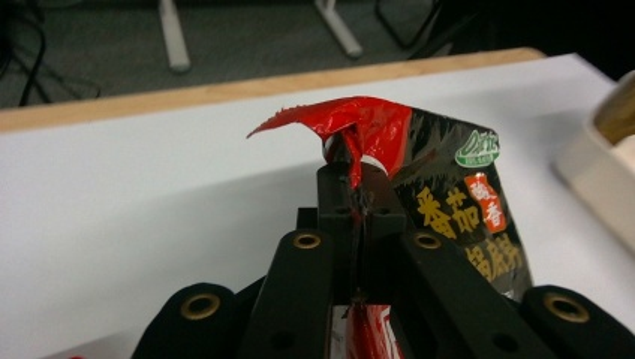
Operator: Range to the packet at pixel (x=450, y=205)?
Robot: Depth: 143 millimetres.
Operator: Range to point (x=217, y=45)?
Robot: Depth: 1391 millimetres.
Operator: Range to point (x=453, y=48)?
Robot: Depth: 1382 millimetres.
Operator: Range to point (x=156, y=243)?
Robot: Depth: 195 millimetres.
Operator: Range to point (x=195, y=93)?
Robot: Depth: 301 millimetres.
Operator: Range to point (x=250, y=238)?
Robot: Depth: 207 millimetres.
